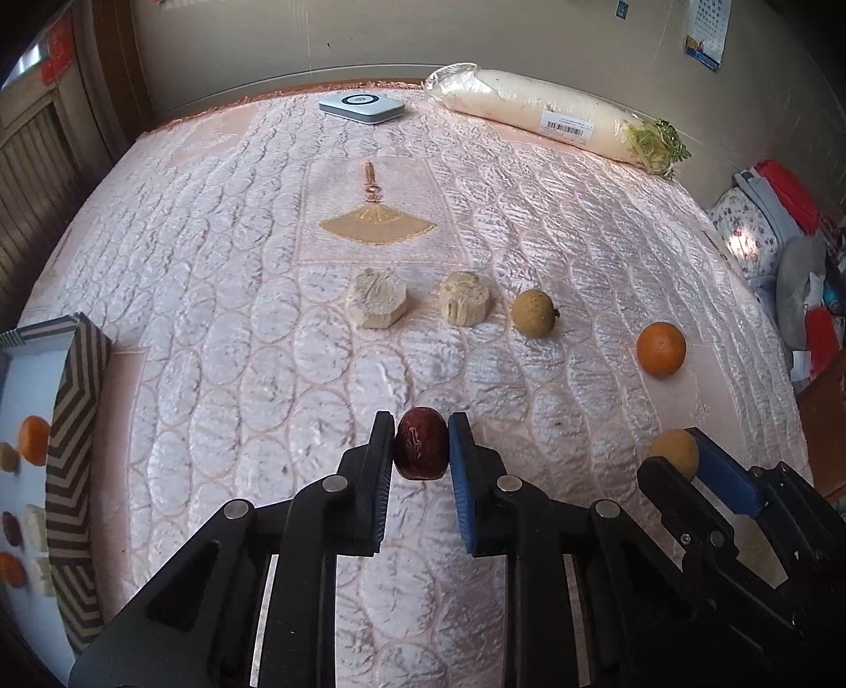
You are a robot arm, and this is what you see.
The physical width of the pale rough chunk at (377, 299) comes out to 3.0 cm.
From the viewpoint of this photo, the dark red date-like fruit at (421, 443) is 11.0 cm away.
